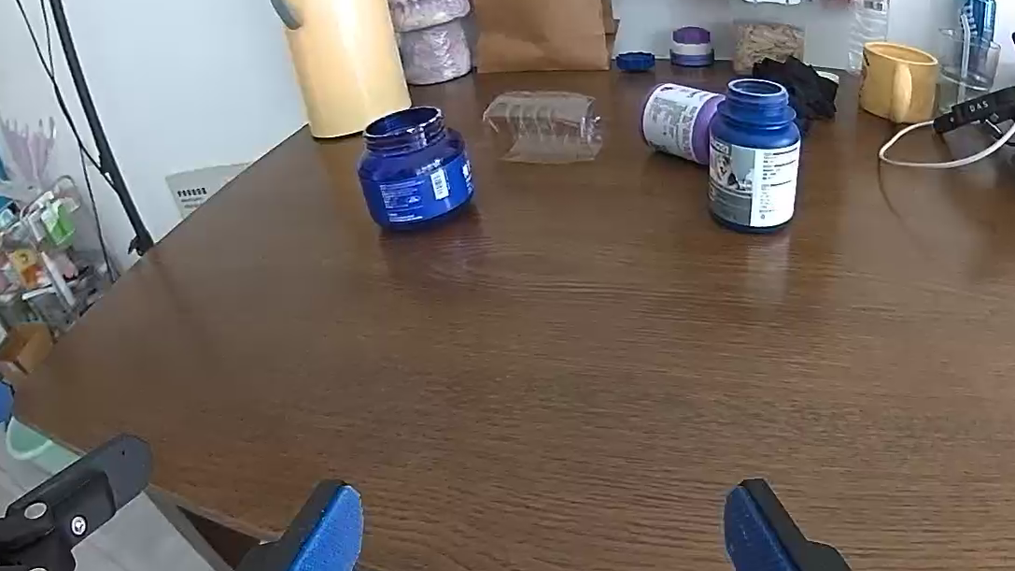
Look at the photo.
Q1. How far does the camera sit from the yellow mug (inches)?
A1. ~19.3 in

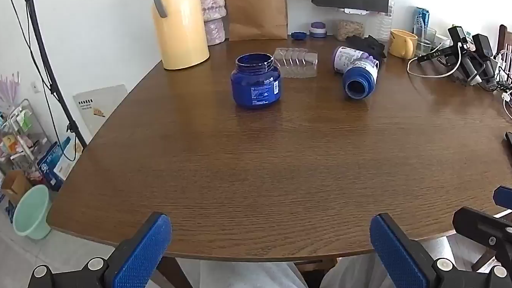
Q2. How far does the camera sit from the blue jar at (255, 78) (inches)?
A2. ~14.7 in

